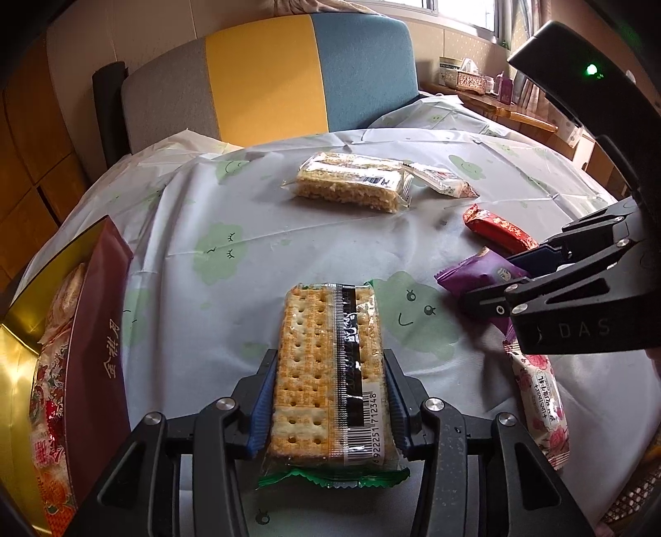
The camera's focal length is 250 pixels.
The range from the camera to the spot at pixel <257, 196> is 0.233 m.
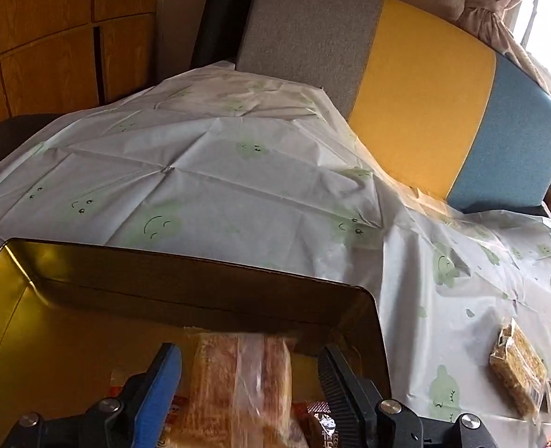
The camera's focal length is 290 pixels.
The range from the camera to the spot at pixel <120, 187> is 0.284 m.
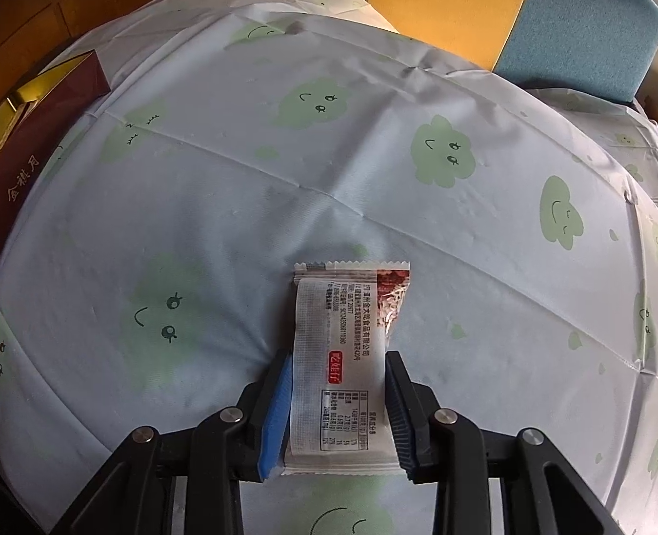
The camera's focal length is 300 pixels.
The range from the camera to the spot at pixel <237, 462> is 0.062 m.
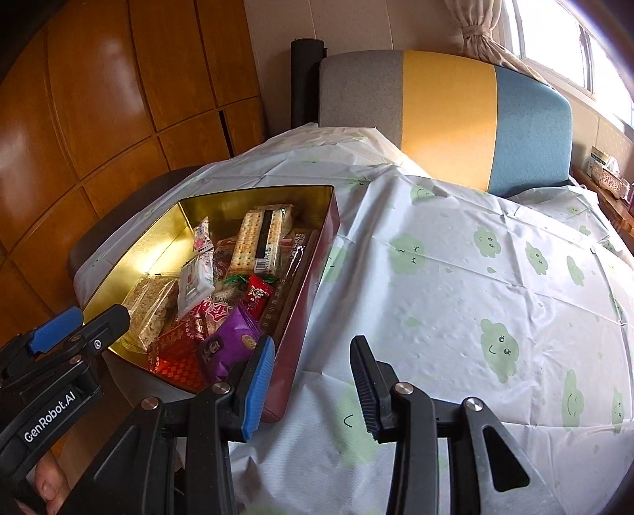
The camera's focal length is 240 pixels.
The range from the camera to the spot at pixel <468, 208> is 0.325 m.
